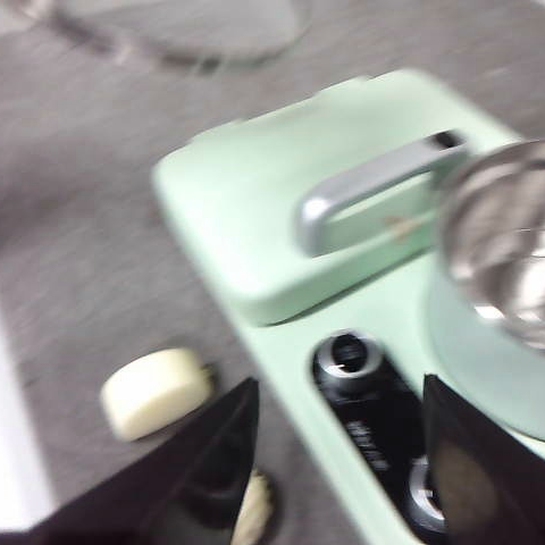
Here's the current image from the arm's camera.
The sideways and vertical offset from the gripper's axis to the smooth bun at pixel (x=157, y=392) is 11.4 cm left and 11.4 cm down.
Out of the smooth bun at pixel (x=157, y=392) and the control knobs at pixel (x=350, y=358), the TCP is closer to the control knobs.
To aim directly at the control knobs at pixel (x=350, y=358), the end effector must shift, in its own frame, down.
